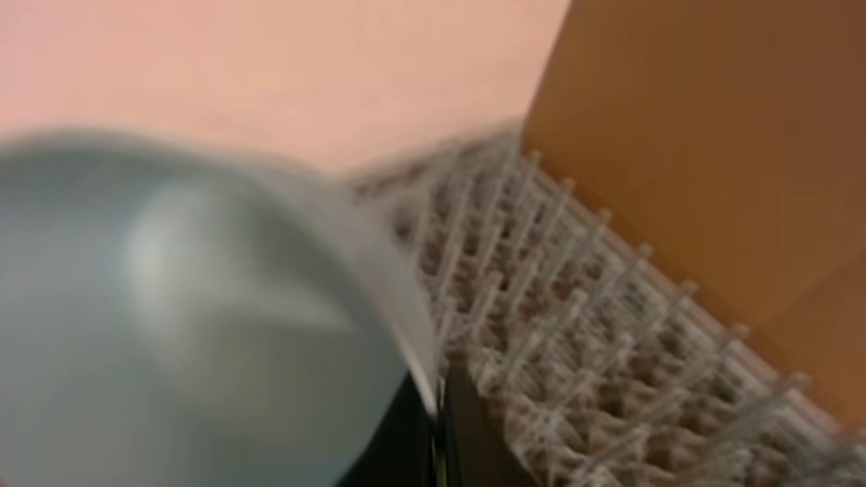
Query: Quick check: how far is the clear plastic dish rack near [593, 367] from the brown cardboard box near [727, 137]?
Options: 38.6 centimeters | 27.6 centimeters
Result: 27.6 centimeters
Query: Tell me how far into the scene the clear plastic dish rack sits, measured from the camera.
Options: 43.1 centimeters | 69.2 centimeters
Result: 43.1 centimeters
